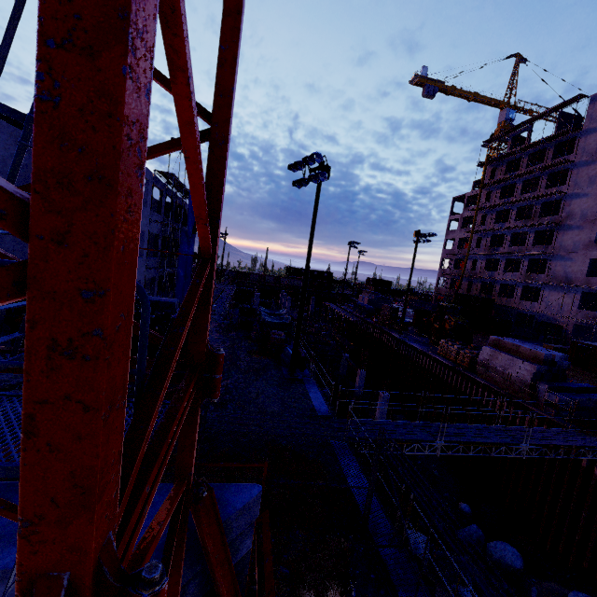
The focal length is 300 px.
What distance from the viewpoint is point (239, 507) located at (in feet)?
15.0

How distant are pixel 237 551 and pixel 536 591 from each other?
1593 centimetres

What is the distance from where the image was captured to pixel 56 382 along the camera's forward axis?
733 millimetres

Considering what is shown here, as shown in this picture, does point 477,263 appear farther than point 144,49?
Yes

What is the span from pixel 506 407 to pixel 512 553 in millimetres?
7255

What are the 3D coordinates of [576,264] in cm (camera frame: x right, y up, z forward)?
(3478, 425, 3728)

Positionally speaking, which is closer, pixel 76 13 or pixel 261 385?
pixel 76 13

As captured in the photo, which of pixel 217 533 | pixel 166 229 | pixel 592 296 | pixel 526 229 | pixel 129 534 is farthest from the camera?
pixel 526 229

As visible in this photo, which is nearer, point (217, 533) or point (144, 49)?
point (144, 49)

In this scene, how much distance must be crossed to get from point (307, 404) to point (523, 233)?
174 feet

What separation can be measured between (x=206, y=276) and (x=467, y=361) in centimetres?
2489

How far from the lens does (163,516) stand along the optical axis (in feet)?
7.31

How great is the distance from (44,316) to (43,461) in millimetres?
372

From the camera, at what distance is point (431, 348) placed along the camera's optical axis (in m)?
26.2

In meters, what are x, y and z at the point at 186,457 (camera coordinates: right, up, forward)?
(-1.21, -1.71, 3.21)

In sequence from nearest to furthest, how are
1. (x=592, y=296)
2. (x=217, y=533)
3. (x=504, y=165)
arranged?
(x=217, y=533) < (x=592, y=296) < (x=504, y=165)

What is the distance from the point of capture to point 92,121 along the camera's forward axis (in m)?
0.67

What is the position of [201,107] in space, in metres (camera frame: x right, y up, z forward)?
(-0.91, 1.80, 2.82)

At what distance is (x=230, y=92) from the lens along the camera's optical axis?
2.81 m

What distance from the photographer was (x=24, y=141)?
197 cm

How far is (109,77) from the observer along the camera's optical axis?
0.67 m

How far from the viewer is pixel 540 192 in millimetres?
43188

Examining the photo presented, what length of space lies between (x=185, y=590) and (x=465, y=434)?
40.5 feet
